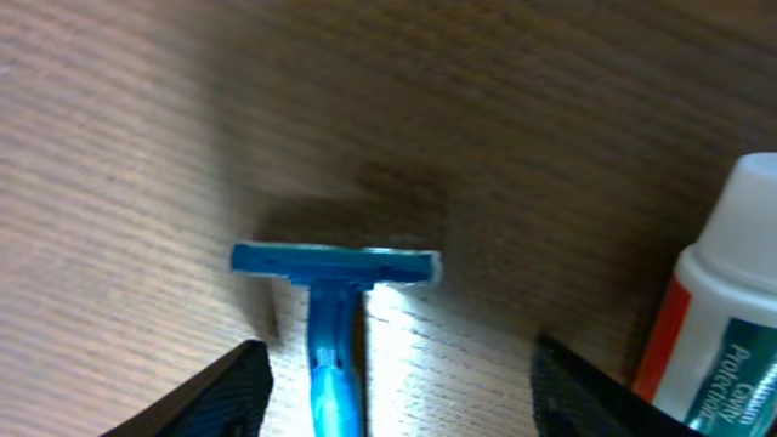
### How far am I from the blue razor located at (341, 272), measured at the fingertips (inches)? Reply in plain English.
Measured from the fingertips, the blue razor located at (341, 272) is 1 inch away.

